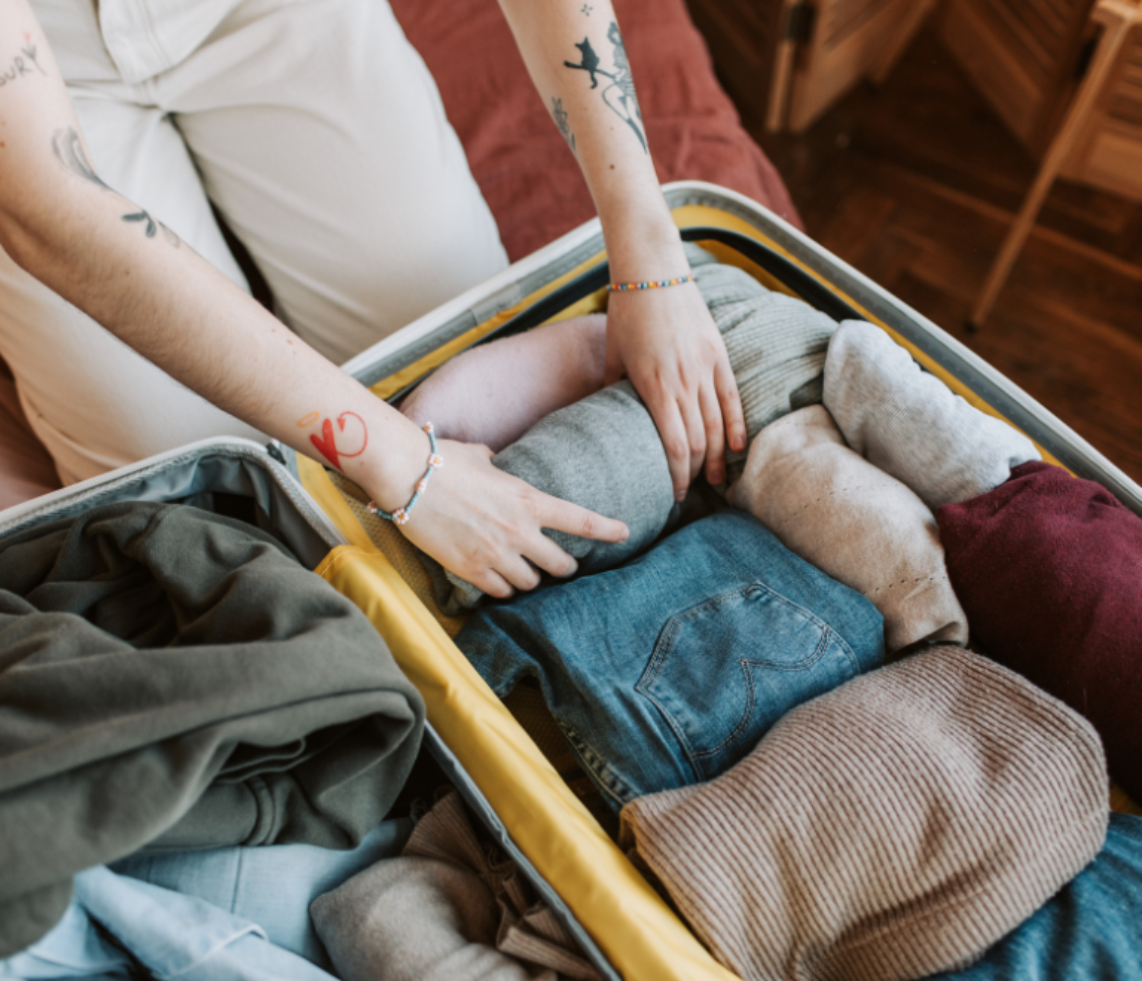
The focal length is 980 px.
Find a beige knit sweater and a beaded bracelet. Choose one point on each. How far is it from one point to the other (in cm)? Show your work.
Beige knit sweater: pixel (885, 825), depth ≈ 51.0 cm
Beaded bracelet: pixel (420, 485), depth ≈ 63.9 cm
Offset in the image plane ≈ 31.7 cm
Depth offset = 63.9 - 51.0 = 12.9 cm
Straight-line distance = √(offset in the image plane² + depth offset²) = √(31.7² + 12.9²) = 34.2 cm
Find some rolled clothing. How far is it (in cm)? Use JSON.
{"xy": [680, 651], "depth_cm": 60.2}
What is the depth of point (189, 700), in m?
0.464
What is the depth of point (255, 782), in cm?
53.1
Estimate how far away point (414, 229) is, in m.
0.868
